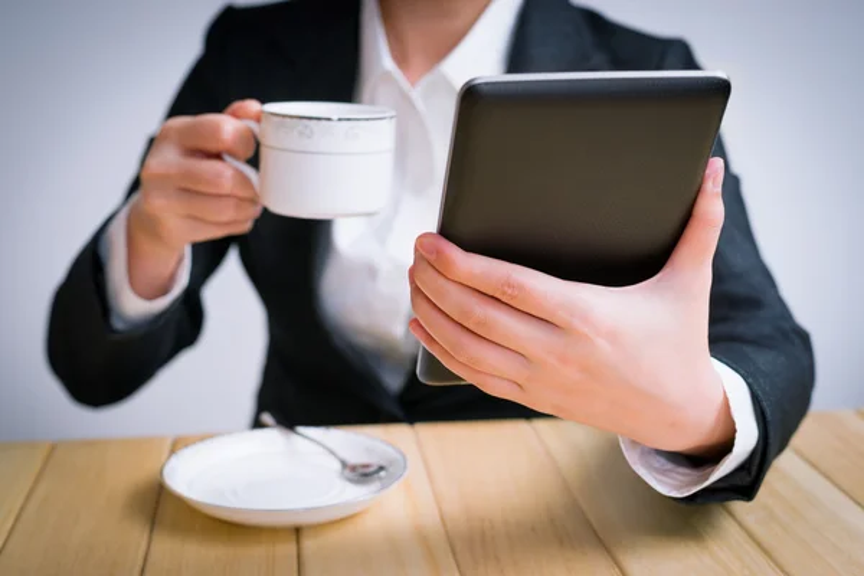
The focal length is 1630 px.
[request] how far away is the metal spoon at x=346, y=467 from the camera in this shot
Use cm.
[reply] 95.9 cm
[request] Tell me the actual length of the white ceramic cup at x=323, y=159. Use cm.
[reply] 9.8 cm
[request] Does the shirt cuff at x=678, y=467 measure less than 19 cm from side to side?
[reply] Yes
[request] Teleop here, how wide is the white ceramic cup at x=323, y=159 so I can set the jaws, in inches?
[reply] 2.7 in
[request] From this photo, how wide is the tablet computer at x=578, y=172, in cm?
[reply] 12.1 cm
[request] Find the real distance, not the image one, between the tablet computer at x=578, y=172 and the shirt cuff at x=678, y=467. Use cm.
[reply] 21.5 cm
